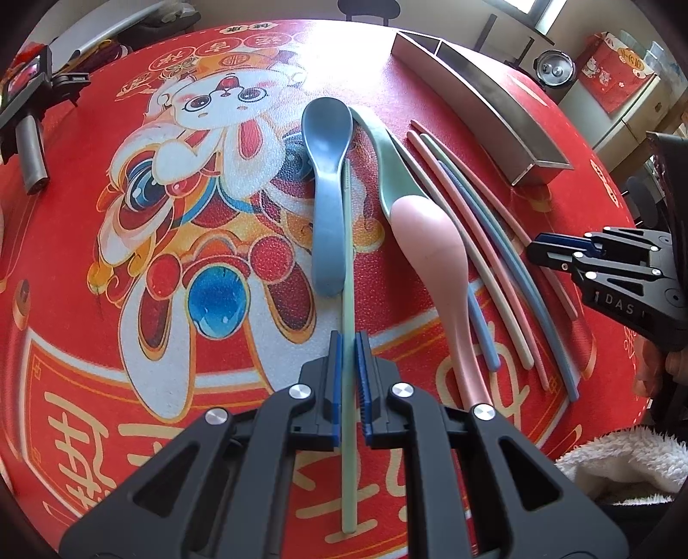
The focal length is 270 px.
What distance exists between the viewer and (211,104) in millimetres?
183

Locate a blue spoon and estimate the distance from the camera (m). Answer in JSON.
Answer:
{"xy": [327, 171], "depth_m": 0.150}

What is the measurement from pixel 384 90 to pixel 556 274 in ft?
0.809

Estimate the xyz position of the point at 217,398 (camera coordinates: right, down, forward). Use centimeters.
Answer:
(-6.2, 6.0, 11.0)

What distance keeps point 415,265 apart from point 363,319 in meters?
0.039

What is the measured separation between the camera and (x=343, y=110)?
0.169 metres

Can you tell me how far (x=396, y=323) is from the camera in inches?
5.47

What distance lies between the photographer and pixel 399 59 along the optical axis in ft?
0.898

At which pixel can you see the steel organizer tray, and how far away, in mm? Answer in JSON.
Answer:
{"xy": [495, 102], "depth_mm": 248}

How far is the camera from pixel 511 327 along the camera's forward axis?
5.66 inches

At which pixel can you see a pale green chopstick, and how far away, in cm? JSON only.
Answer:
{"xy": [348, 266], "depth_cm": 14.2}

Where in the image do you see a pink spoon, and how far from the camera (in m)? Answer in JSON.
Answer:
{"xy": [434, 253], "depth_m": 0.126}

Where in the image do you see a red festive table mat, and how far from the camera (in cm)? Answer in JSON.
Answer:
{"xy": [401, 96], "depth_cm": 22.7}

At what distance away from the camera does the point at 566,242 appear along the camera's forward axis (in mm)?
149

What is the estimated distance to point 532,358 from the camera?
0.467 ft

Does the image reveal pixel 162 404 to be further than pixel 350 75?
No

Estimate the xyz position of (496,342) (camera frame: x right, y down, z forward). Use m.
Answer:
(0.097, 0.042, 0.145)

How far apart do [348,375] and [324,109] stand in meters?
0.177

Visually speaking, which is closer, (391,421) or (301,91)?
(391,421)

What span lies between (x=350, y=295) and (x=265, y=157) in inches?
4.46

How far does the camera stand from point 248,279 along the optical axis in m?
0.134

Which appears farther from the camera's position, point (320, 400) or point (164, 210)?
point (164, 210)
